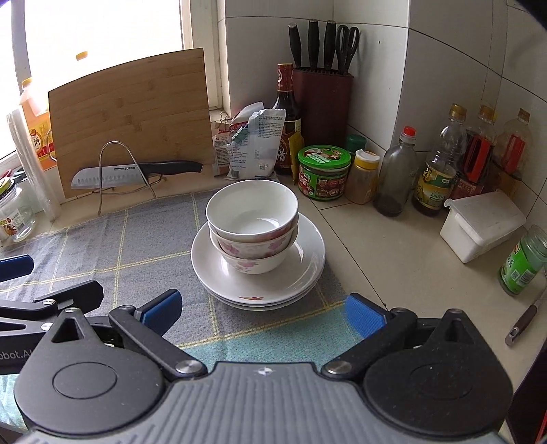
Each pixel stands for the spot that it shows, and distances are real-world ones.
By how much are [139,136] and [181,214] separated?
18.3 cm

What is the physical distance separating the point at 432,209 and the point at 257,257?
0.389 meters

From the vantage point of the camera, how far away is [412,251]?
38.5 centimetres

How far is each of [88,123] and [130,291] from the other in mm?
353

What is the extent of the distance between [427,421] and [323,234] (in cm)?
39.5

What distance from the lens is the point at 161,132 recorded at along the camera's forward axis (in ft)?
1.460

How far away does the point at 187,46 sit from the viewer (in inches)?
20.12

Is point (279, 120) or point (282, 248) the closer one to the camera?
point (282, 248)

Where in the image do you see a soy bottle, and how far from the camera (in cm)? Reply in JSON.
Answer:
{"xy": [290, 115], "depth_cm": 46.1}

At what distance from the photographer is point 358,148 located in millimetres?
459

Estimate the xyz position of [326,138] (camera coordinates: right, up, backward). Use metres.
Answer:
(0.136, 0.211, -0.518)

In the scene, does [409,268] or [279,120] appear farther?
[279,120]

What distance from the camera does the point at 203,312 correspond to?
316 mm

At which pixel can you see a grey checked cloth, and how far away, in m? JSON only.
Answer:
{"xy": [136, 246], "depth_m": 0.402}

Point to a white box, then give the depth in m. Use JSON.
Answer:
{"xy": [482, 225], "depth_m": 0.319}

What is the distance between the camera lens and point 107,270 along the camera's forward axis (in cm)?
36.2

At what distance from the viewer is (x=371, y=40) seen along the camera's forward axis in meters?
0.349

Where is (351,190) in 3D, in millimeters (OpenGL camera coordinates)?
(168, 85, -470)

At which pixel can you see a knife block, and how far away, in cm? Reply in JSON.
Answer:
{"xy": [323, 102], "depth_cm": 46.2}

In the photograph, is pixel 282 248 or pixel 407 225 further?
pixel 407 225

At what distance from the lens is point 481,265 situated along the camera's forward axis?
349 mm
